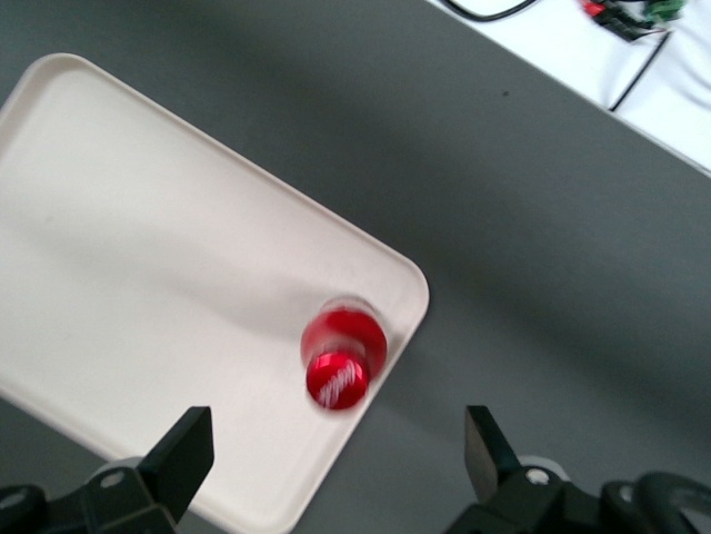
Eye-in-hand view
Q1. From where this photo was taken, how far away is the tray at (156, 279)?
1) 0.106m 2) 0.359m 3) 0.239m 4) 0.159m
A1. 2) 0.359m

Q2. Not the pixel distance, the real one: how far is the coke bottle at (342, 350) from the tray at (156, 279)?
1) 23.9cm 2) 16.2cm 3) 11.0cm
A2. 1) 23.9cm

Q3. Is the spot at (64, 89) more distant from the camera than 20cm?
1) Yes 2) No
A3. 1) Yes

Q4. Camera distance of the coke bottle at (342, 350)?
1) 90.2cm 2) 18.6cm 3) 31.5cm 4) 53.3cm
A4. 2) 18.6cm

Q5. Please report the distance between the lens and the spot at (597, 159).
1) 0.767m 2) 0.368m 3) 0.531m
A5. 2) 0.368m

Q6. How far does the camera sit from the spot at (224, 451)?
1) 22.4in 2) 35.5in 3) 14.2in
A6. 3) 14.2in

